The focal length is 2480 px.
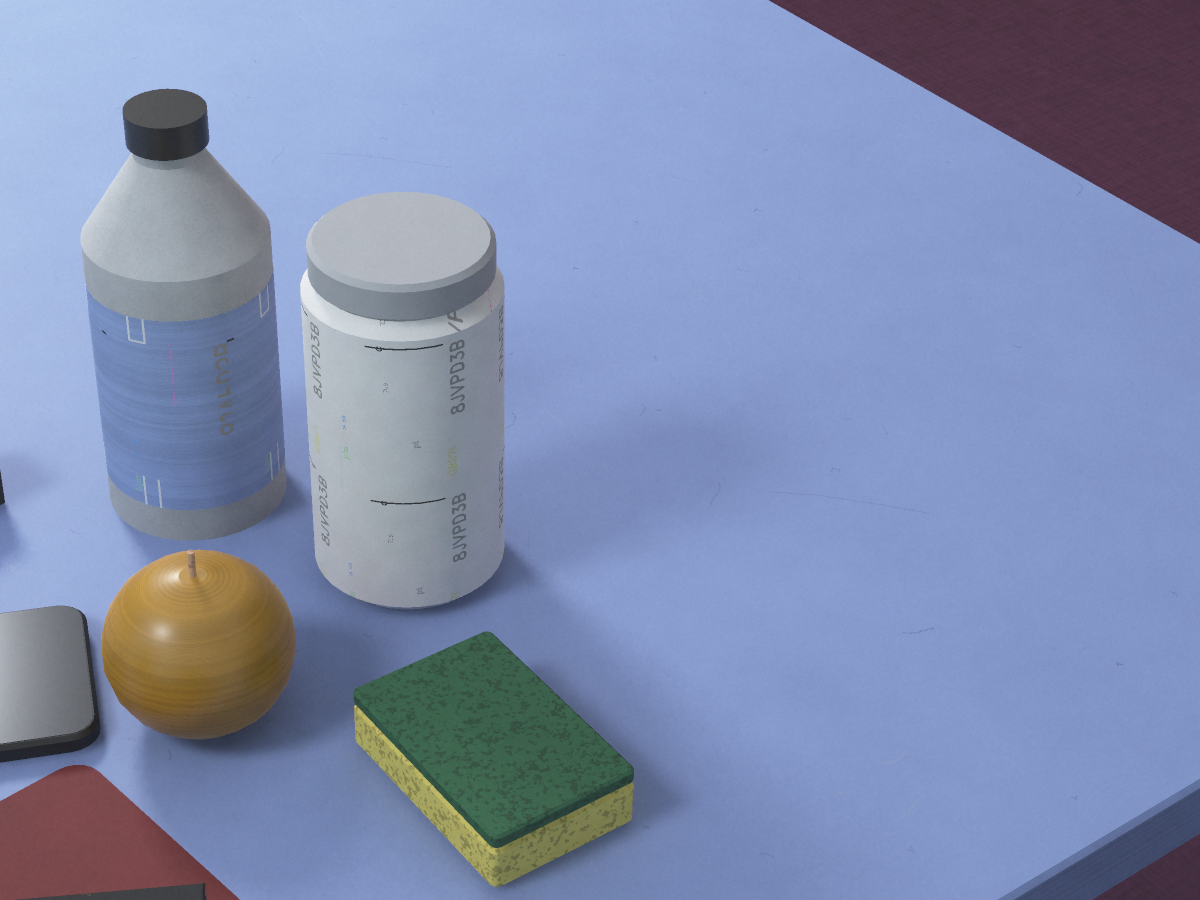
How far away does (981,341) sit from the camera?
108.5 cm

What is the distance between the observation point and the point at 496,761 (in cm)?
82.7

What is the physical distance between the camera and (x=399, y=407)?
0.87 meters

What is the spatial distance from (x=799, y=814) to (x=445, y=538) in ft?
0.55

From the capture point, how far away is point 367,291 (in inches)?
33.21

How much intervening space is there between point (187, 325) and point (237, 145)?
32.8cm

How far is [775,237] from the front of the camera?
1153 millimetres

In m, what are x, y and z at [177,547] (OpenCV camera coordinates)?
(-0.163, 0.038, 0.955)

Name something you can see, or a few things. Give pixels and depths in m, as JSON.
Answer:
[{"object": "bottle", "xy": [184, 332], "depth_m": 0.903}]

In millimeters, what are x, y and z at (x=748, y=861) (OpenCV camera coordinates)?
(49, 137, 826)

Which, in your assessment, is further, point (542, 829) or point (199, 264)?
point (199, 264)

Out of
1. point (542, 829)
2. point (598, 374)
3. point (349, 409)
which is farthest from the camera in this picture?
point (598, 374)

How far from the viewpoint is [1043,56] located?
2869 mm

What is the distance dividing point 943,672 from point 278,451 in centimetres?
27.0

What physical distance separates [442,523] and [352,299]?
0.10 metres

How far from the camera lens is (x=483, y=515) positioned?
2.996 ft

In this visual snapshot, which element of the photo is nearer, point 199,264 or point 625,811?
point 625,811

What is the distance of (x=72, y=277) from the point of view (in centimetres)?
111.0
